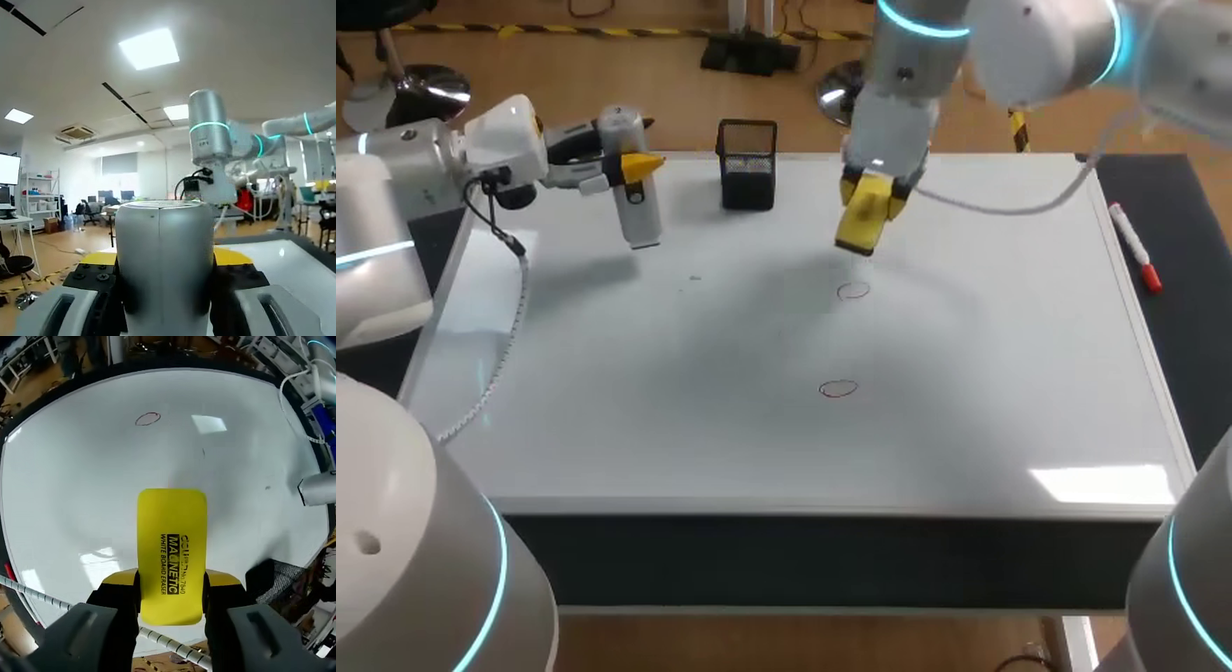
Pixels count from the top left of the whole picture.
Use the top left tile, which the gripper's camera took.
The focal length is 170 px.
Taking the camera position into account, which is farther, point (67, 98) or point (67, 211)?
point (67, 211)

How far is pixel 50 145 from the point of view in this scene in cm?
414.2

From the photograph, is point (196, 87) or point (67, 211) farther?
point (67, 211)

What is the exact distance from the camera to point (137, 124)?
3.95 metres

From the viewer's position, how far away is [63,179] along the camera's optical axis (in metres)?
4.52

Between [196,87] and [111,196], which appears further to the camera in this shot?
[111,196]

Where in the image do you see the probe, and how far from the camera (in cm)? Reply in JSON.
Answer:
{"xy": [165, 274], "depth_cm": 6.5}

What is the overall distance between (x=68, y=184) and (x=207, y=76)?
4.85m

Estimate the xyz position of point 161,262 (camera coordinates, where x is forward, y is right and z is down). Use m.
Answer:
(0.066, -0.003, 0.041)

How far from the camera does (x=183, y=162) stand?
4.99 meters

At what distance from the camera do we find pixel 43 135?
3523 mm

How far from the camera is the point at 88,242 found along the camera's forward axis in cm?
290.9

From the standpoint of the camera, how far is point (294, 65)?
5.294 feet

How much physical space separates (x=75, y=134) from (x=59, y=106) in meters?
1.50

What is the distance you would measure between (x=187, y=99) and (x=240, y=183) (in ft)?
6.48

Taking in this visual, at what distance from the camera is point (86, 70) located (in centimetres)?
182.3

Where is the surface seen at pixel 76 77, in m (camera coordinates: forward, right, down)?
(1.909, -1.292, -1.305)

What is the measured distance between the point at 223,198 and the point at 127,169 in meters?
5.12
